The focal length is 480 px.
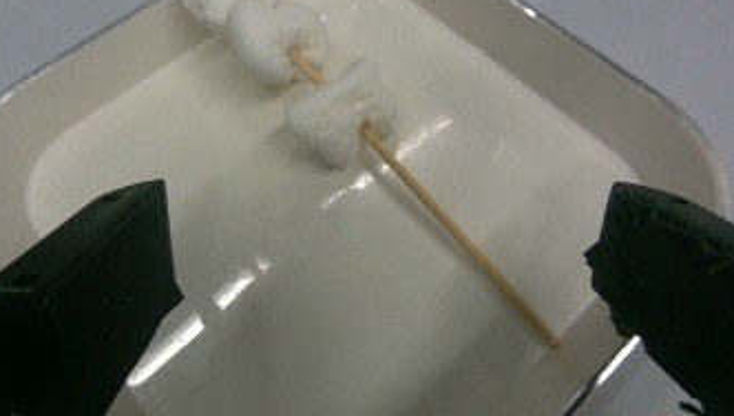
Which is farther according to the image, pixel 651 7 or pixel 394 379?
pixel 651 7

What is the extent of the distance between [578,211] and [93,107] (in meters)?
0.14

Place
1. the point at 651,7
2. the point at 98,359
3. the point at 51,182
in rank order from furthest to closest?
the point at 651,7, the point at 51,182, the point at 98,359

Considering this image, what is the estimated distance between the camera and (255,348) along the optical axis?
118mm

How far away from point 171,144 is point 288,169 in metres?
0.04

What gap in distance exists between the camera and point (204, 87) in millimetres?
148

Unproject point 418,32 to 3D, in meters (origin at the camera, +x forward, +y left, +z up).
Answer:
(0.155, -0.017, 0.057)

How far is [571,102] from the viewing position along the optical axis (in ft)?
0.45

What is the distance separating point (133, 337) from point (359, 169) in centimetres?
7.8

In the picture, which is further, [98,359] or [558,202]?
[558,202]

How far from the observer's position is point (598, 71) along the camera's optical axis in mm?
128

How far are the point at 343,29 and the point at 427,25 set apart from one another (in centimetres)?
2.8

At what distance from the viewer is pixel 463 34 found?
0.15m

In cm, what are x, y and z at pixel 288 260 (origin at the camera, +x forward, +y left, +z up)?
(12.6, 2.1, -1.4)

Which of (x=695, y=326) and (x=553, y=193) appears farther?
(x=553, y=193)

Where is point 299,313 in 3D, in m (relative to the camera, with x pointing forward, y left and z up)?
(0.121, 0.017, -0.026)

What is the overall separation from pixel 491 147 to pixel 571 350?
57 millimetres

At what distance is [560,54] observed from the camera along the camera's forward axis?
133mm

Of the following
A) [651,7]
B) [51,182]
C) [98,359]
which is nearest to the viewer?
[98,359]

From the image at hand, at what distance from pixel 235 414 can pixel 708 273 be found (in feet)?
0.32

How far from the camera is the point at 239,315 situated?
0.12m

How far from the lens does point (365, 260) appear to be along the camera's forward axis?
0.13m

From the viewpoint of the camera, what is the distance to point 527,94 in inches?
5.64
